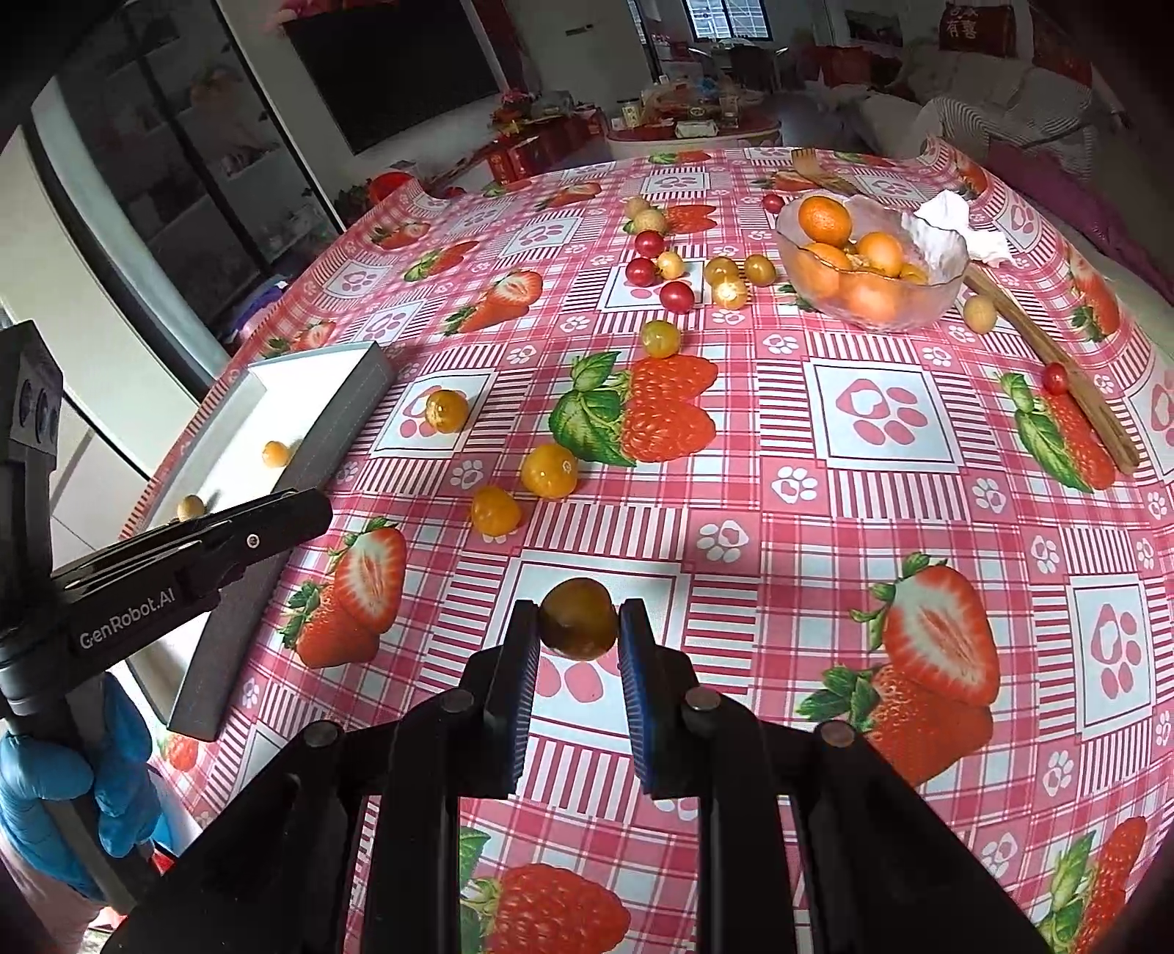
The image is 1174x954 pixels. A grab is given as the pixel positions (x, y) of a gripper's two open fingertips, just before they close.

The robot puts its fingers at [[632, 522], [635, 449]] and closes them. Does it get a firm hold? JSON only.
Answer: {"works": false, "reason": "misses"}

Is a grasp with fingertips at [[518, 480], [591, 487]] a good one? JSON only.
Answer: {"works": true}

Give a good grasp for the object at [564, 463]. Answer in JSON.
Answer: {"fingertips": [[531, 445], [585, 529]]}

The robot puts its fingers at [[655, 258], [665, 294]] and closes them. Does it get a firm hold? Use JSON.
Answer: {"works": true}

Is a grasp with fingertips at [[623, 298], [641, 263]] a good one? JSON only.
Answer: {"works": true}

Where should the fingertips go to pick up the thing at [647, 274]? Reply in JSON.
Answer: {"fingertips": [[621, 267], [679, 291]]}

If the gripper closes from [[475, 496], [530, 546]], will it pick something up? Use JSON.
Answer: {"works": true}

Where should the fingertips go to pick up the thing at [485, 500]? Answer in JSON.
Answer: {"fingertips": [[457, 492], [550, 558]]}

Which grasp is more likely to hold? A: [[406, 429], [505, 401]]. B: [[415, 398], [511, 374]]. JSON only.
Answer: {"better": "A", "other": "misses"}

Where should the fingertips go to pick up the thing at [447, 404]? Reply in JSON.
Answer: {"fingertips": [[418, 432], [490, 409]]}

